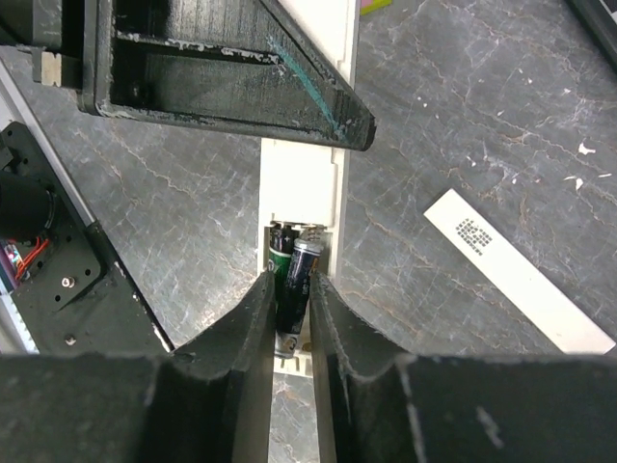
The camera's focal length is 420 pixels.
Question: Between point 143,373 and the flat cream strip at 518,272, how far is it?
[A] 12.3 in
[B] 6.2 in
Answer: [A] 12.3 in

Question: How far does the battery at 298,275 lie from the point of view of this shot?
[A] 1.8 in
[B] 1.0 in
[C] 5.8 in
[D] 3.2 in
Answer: [C] 5.8 in

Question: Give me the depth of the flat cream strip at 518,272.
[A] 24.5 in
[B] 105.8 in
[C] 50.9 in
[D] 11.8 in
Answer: [D] 11.8 in

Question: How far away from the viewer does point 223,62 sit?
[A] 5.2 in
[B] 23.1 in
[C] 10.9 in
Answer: [A] 5.2 in

